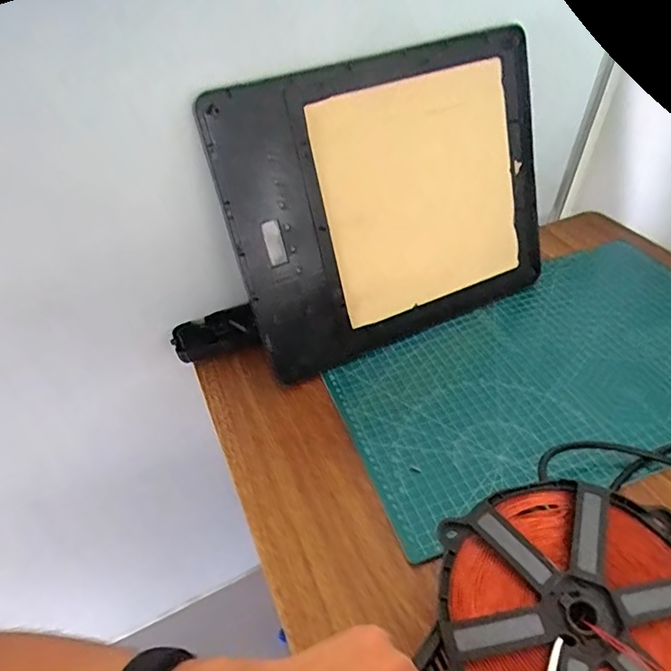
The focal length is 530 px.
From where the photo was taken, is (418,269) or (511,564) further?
(418,269)

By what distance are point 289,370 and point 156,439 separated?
336 millimetres

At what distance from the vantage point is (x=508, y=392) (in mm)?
520

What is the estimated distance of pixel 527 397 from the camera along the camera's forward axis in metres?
0.512

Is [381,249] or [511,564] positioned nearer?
[511,564]

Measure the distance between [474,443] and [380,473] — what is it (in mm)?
89

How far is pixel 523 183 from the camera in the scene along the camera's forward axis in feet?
1.955

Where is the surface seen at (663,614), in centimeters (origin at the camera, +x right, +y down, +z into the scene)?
(18.8, 16.0, 30.4)

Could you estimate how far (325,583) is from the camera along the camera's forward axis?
1.313 ft

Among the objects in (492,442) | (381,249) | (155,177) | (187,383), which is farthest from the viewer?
(187,383)

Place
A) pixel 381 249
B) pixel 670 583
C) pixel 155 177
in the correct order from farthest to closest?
1. pixel 381 249
2. pixel 155 177
3. pixel 670 583

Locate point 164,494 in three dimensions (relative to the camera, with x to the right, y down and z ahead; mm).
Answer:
(-265, 247, 823)

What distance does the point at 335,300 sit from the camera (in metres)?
0.536

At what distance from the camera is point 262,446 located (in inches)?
19.54

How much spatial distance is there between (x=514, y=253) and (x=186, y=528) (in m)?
0.656

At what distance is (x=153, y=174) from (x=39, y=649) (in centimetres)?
32.1

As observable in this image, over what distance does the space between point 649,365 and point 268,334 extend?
0.383m

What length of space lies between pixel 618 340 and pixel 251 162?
42.0 centimetres

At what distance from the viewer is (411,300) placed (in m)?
0.580

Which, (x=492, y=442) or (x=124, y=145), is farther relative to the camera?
(x=492, y=442)

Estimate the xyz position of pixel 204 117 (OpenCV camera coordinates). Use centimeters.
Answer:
(-10.8, -17.9, 43.4)

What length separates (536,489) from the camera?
357 millimetres

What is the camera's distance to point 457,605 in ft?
1.038
